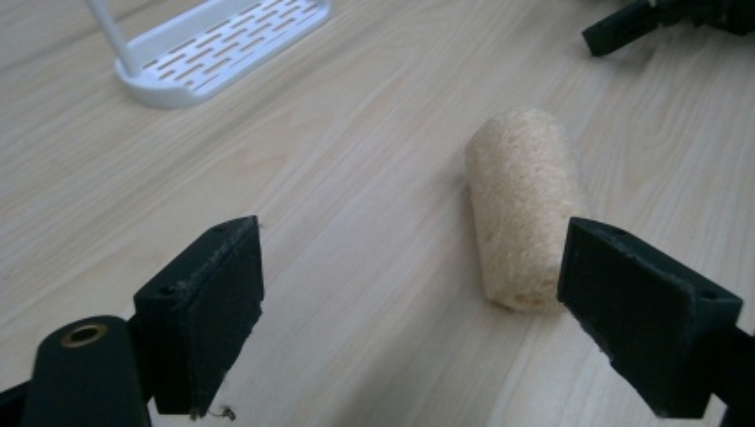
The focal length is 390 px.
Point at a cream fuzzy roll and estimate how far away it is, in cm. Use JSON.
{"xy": [522, 173], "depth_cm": 15.5}
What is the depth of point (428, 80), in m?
0.260
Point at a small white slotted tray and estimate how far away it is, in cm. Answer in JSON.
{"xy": [193, 56], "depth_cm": 26.5}
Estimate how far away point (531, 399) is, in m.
0.153
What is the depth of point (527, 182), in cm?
15.2
